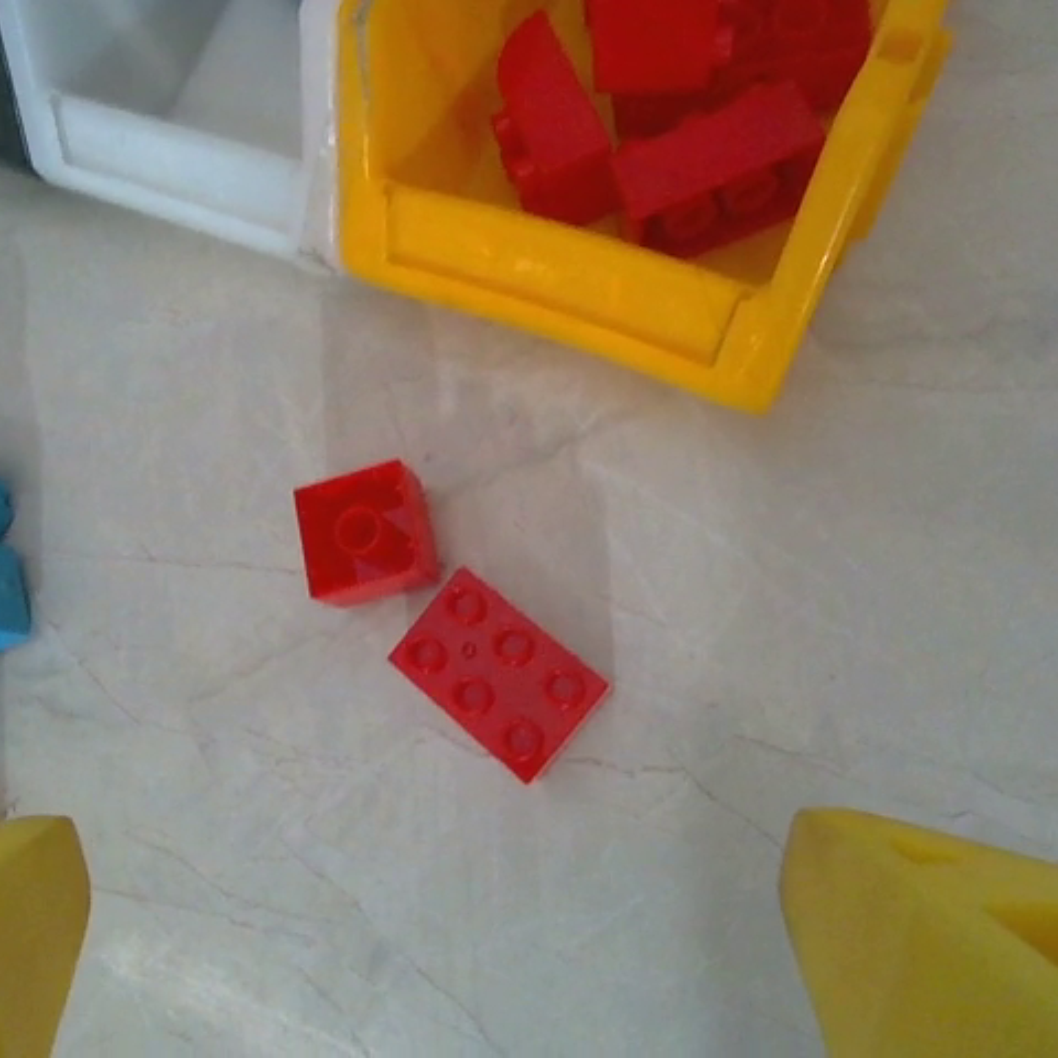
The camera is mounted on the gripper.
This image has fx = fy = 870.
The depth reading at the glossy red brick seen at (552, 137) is 23cm.
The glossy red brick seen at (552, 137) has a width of 3cm.
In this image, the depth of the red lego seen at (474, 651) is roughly 22cm.
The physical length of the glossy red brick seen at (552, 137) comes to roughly 5cm.
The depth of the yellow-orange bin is 22cm.
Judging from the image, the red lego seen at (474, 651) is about 5cm long.
